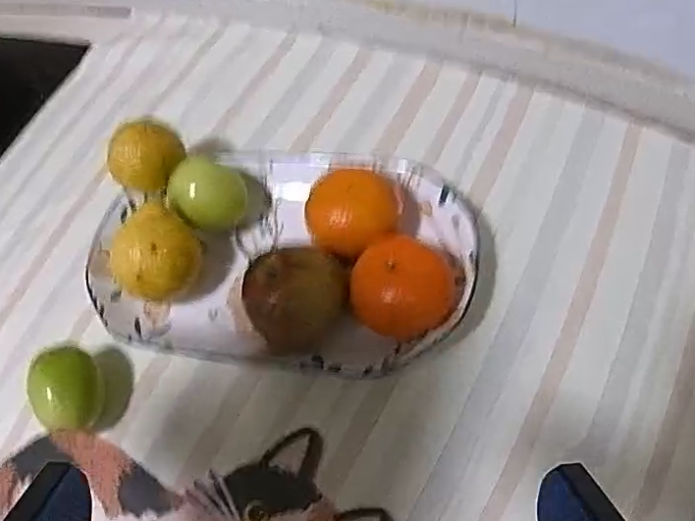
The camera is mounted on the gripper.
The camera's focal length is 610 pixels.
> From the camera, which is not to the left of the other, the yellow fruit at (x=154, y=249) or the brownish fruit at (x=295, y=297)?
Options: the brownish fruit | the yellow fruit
the brownish fruit
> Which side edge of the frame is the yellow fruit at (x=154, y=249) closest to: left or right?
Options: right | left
left
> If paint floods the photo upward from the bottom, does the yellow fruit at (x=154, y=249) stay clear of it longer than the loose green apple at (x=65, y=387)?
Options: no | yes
yes
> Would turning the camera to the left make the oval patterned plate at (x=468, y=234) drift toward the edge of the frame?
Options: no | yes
yes
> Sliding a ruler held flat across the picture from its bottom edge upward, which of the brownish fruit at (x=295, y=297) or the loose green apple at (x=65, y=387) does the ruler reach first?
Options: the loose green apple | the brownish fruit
the loose green apple
